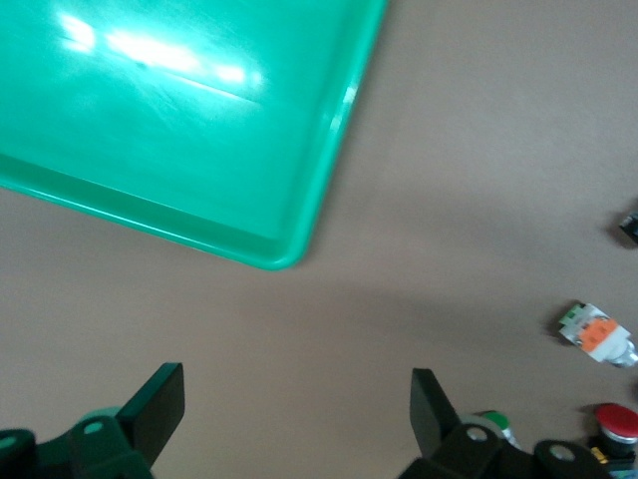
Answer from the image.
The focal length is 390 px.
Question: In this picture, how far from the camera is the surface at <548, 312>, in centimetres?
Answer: around 35.9 centimetres

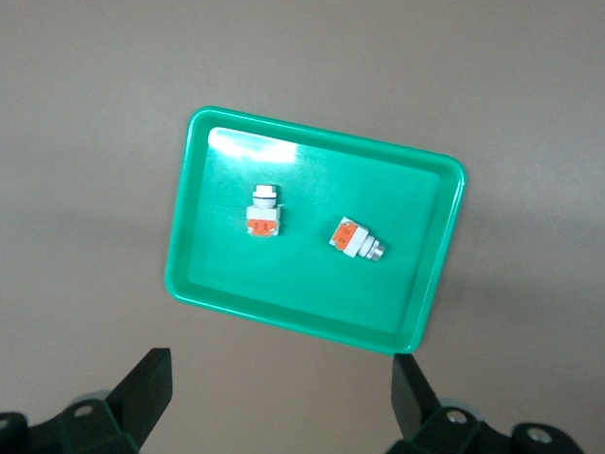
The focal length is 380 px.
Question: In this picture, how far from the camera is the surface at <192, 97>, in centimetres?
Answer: around 47.4 centimetres

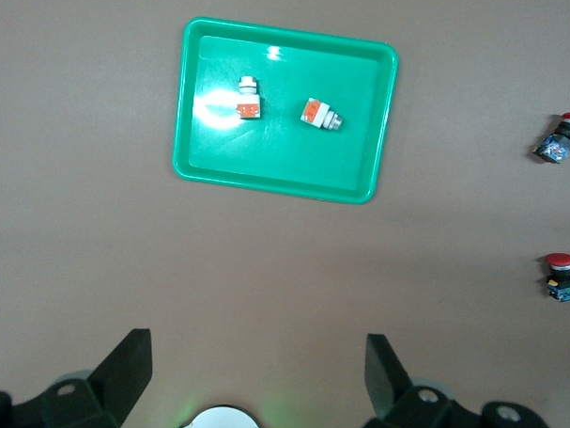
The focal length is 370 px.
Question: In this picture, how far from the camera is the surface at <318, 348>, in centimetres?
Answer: around 68.0 centimetres

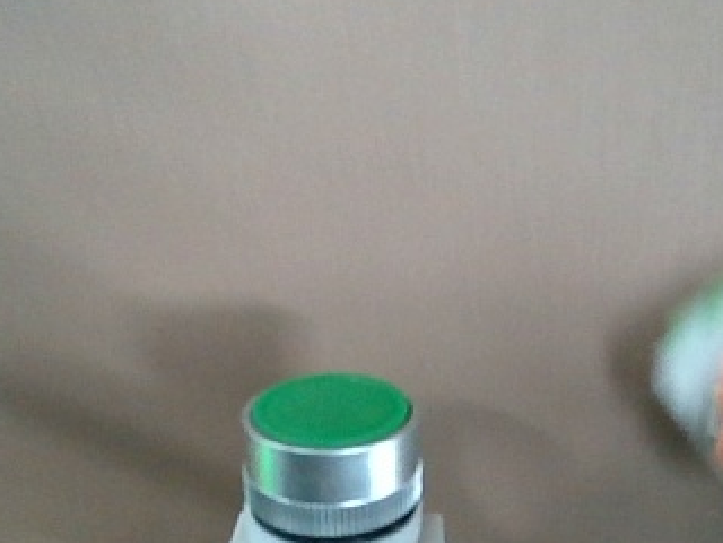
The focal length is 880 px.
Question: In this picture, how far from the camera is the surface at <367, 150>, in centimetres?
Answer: around 17.2 centimetres

